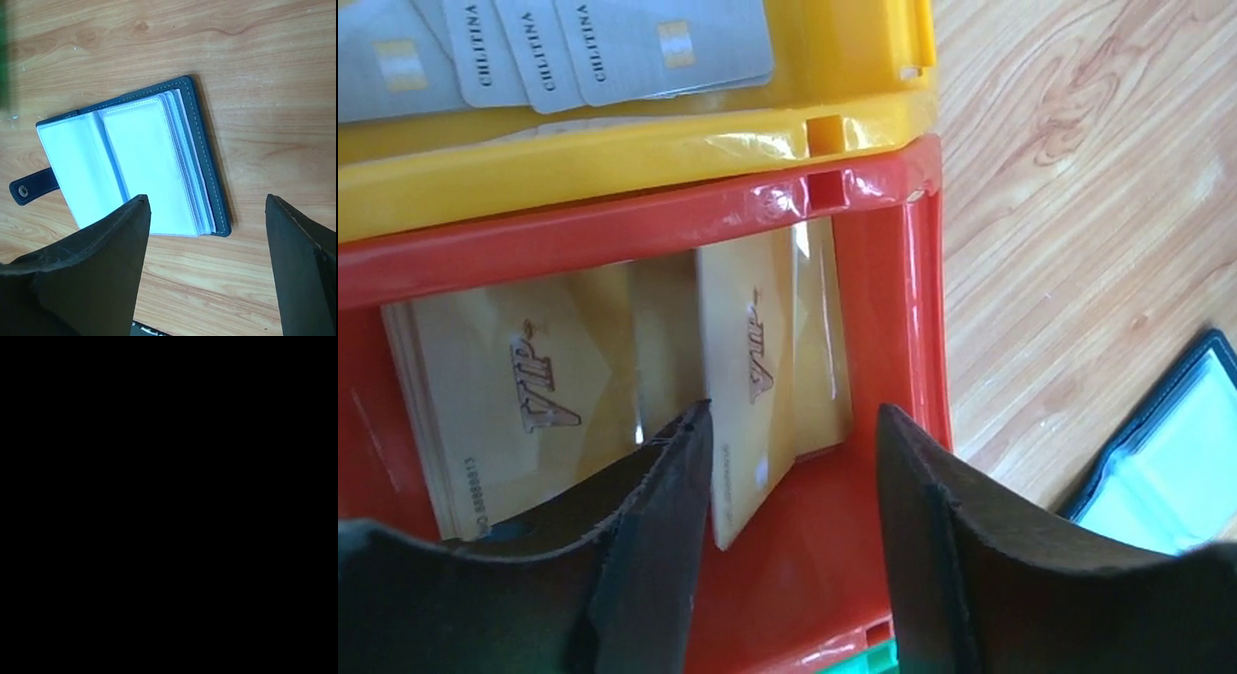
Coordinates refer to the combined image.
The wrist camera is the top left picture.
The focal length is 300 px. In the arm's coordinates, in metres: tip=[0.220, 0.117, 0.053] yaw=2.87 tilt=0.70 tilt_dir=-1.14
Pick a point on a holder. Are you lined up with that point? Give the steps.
Holder: pixel (204, 203)
Where the gripper would land, going straight down: (232, 173)
Error right in the image ≈ -0.015 m
Error up in the image ≈ -0.021 m
Image right, in the arm's axes = (cos(yaw), sin(yaw)) = (cos(2.87), sin(2.87)) = (-0.963, 0.268)
Image up, in the arm's axes = (-sin(yaw), cos(yaw)) = (-0.268, -0.963)
Move = error right × image right + error up × image up = -0.015 × (-0.963, 0.268) + (-0.021) × (-0.268, -0.963) = (0.020, 0.016) m
Goal = tip + move = (0.220, 0.117) + (0.020, 0.016) = (0.240, 0.133) m
Length of the move = √(0.020² + 0.016²) = 0.026 m
Lined up (within 0.02 m)? 0.026 ≥ 0.02, so no
